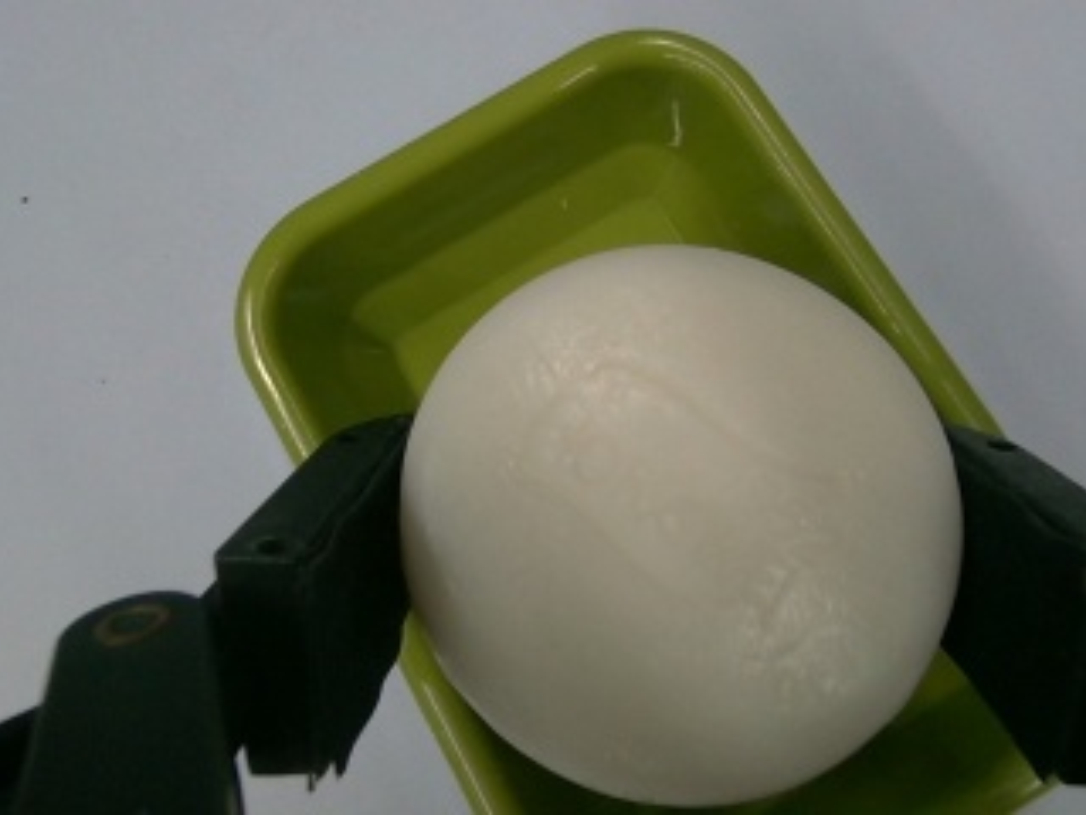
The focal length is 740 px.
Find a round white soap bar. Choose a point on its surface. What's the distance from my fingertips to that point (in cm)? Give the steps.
Where the fingertips would meet: at (647, 450), depth ≈ 11.2 cm
Round white soap bar: at (683, 497), depth ≈ 6.9 cm
Ahead = object depth − fingertip depth = 6.9 − 11.2 = -4.3 cm
Right of the fingertips ≈ 0.0 cm
Down from the fingertips ≈ 0.2 cm
Distance = √(ahead² + right² + down²) = √((-4.3)² + 0.0² + 0.2²) = 4.3 cm
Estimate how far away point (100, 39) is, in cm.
16.6
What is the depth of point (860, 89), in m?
0.15
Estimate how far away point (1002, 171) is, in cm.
14.8
